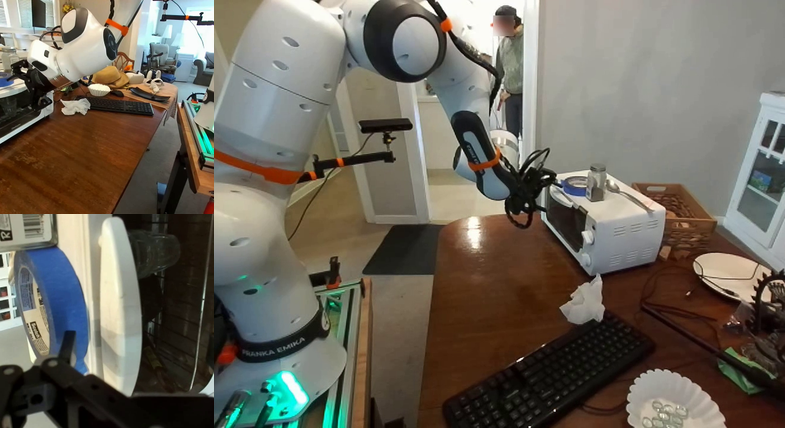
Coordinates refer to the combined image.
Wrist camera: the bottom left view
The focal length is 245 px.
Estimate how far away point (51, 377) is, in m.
0.105
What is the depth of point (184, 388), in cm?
29.4
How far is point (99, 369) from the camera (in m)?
0.192
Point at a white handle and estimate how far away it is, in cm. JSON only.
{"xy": [121, 305], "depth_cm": 14.5}
